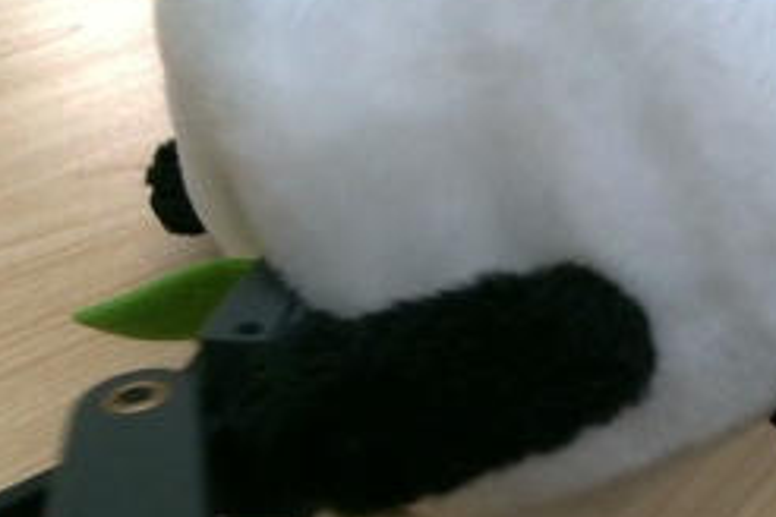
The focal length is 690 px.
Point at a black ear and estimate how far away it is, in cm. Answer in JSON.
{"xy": [443, 398], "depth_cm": 8.7}
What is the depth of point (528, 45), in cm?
8.0
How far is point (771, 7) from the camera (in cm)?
7.7
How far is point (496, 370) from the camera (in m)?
0.087
